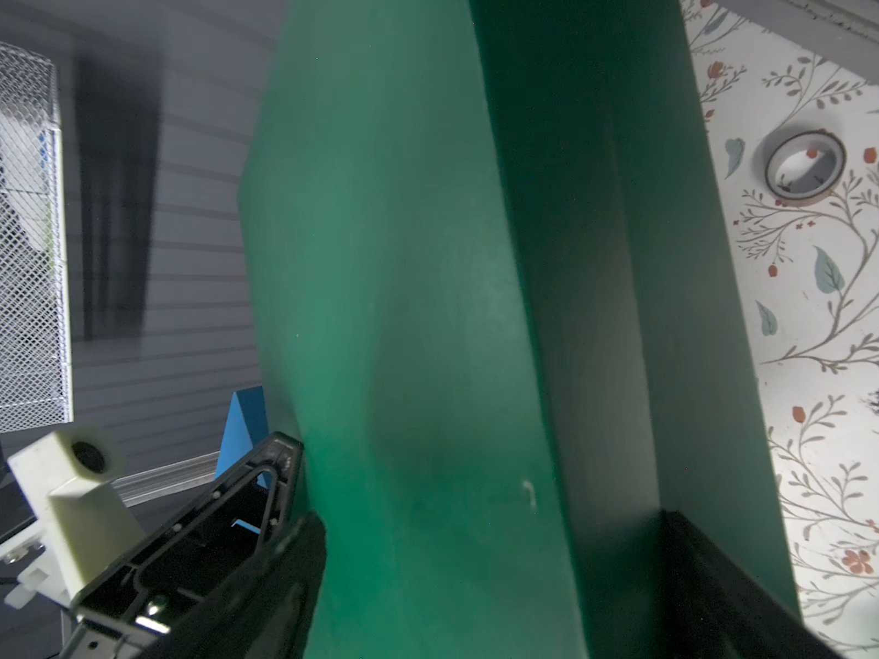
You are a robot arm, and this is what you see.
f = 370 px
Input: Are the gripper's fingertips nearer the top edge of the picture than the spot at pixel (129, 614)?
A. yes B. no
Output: A.
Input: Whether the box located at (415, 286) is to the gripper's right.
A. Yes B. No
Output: B.
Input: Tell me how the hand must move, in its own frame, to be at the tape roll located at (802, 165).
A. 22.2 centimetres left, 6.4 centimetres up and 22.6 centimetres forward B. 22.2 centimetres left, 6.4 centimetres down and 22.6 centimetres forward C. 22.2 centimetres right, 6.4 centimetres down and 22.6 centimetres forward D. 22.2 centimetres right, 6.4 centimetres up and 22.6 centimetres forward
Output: D.
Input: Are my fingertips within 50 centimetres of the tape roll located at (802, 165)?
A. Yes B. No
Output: A.
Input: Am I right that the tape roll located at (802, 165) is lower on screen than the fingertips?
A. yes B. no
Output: B.
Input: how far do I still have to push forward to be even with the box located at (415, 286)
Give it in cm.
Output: 2.1 centimetres
